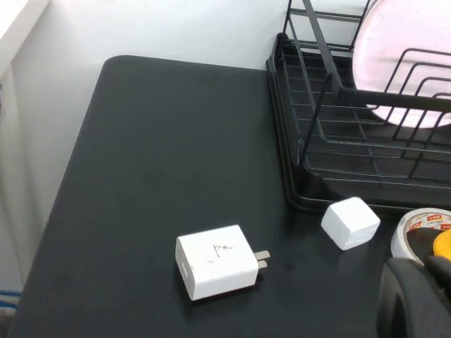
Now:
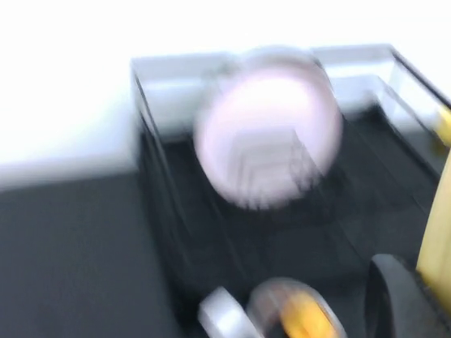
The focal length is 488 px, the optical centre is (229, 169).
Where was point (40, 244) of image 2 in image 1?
[159, 112]
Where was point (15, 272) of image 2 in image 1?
[130, 130]
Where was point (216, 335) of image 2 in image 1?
[337, 231]
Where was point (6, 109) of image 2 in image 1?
out of view
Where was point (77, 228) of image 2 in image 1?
[198, 107]
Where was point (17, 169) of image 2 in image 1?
[147, 43]
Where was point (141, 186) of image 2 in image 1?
[269, 86]
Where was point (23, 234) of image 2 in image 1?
[144, 100]
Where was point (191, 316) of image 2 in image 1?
[310, 211]
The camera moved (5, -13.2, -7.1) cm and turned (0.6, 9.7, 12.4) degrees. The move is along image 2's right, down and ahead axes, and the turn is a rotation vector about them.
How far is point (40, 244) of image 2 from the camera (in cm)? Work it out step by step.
In image 1: (159, 112)
Lens distortion: small
Corrected for the turn = (159, 112) rotated by (-0.6, -9.7, -12.4) degrees = (62, 141)
Disparity in y = 141 - 244 = -103 px
Pixels from centre = 141 - 169 = -28 px
Depth = (focal length × move down - pixels from centre × move ahead) / disparity = (488 × (-13.2) - (-28) × (-7.1)) / (-103) = (-6441.6 - 198.8) / (-103) = -6640.4 / (-103) = 64.5 cm
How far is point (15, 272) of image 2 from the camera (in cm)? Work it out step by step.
In image 1: (130, 130)
Lens distortion: small
Corrected for the turn = (130, 130) rotated by (-0.6, -9.7, -12.4) degrees = (35, 166)
Disparity in y = 166 - 272 = -106 px
Pixels from centre = 166 - 169 = -3 px
Depth = (focal length × move down - pixels from centre × move ahead) / disparity = (488 × (-13.2) - (-3) × (-7.1)) / (-106) = (-6441.6 - 21.3) / (-106) = -6462.9 / (-106) = 61.0 cm
